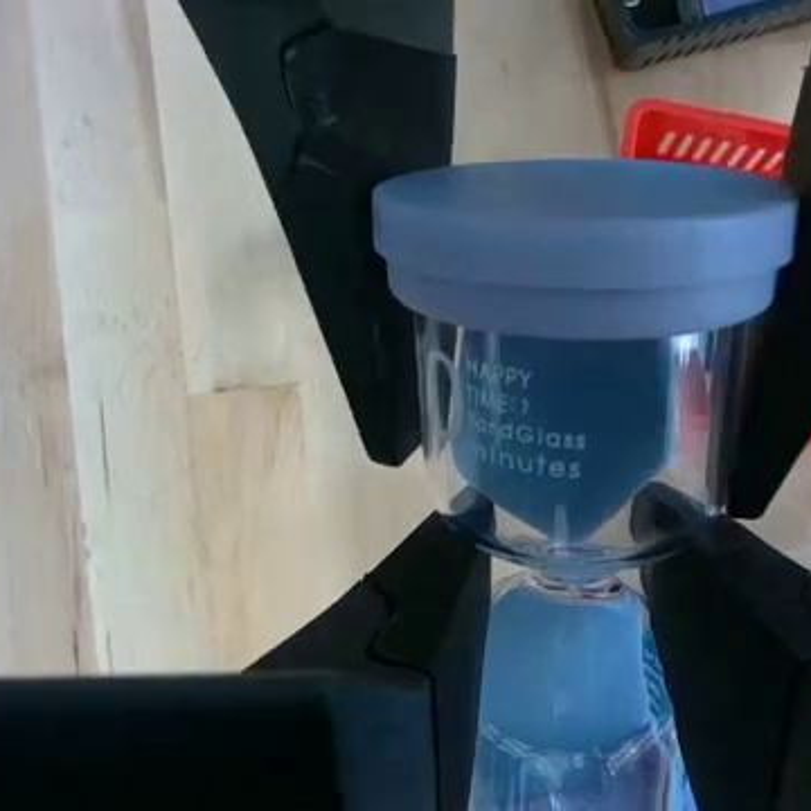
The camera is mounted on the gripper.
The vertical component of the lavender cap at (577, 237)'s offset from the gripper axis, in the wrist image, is 5 cm up.
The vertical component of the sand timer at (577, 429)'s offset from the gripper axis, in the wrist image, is 3 cm up.
